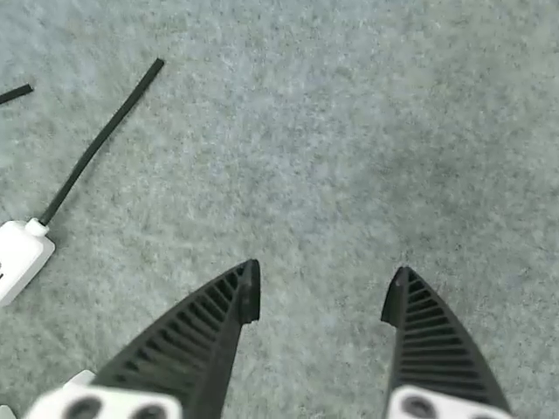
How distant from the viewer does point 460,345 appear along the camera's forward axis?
9.1cm

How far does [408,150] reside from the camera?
0.887 ft

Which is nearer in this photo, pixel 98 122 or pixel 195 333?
pixel 195 333

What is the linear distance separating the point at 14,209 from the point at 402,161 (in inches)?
10.23

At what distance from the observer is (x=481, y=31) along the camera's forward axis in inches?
11.01

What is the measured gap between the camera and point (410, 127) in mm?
272

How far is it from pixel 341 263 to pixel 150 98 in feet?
0.560

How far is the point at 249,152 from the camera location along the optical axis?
0.267 metres

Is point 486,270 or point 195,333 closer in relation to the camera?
point 195,333

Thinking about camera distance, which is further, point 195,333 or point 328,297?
point 328,297

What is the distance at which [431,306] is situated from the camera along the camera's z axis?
10.8 centimetres

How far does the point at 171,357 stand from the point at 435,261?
0.217 meters

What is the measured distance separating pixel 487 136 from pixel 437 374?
23.5 centimetres

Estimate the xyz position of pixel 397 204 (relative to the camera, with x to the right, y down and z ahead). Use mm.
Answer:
(75, -4, 267)

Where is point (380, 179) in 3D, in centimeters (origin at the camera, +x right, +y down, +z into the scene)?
(6.3, -2.1, 26.8)

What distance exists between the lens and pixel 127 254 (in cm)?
25.8

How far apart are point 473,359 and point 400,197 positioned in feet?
0.619

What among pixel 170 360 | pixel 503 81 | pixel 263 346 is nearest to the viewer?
pixel 170 360

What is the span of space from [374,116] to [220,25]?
0.124 m

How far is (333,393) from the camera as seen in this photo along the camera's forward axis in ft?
0.835

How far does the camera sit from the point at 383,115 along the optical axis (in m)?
0.272

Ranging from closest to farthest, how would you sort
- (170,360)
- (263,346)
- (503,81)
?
1. (170,360)
2. (263,346)
3. (503,81)

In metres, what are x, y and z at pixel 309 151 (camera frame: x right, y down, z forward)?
(0.015, -0.040, 0.268)
